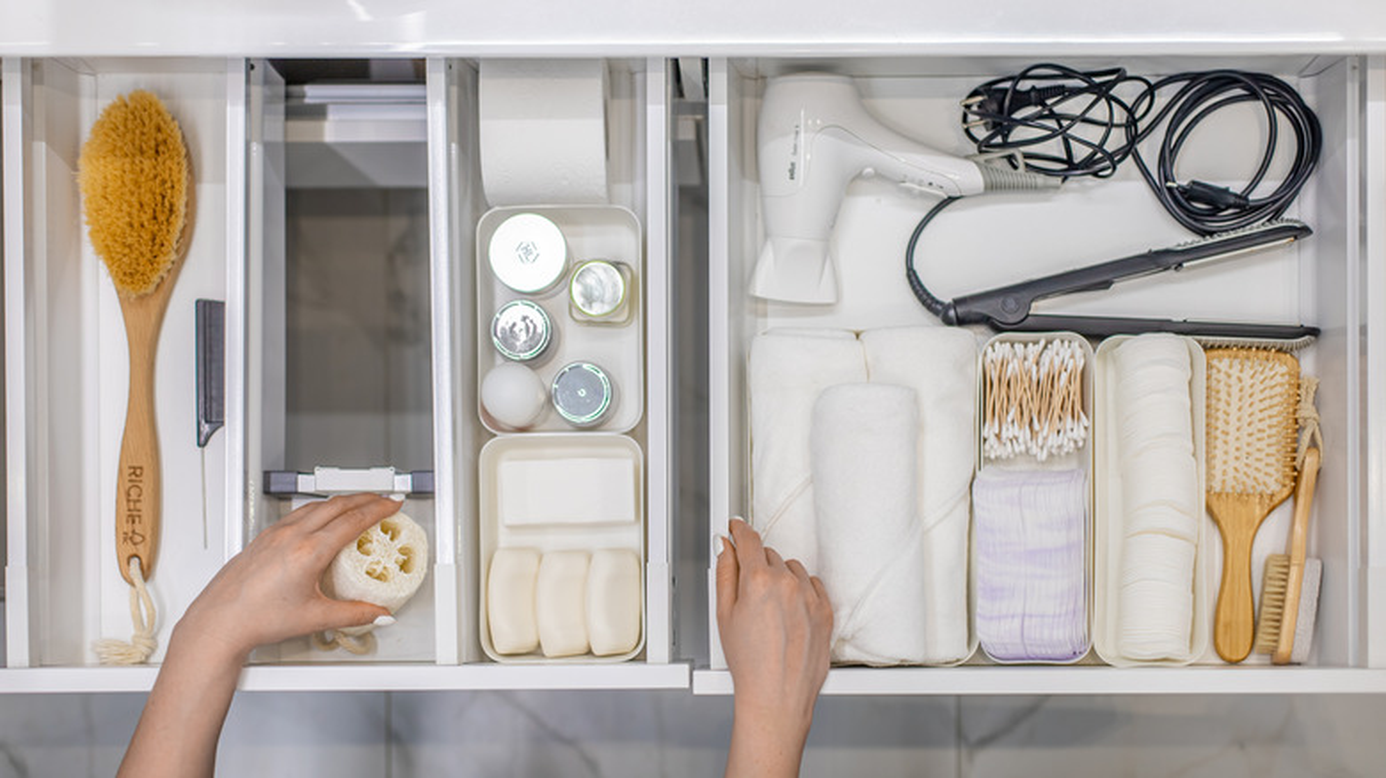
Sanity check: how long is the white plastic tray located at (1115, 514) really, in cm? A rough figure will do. Approx. 22 centimeters.
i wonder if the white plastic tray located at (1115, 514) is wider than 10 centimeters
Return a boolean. False
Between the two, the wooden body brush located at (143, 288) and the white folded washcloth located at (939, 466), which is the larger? The wooden body brush.
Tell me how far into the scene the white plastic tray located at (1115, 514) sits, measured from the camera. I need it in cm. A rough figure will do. Approx. 79 centimeters.
